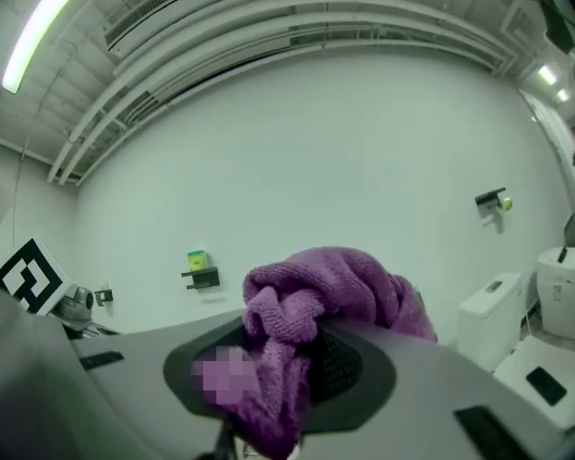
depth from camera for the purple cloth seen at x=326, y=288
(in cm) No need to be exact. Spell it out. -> Nine centimetres
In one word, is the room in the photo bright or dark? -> Bright
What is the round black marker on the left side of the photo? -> The black marker on the left isn't round; it's a square with a white pattern inside.
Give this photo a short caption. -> Purple cloth held by a gripper
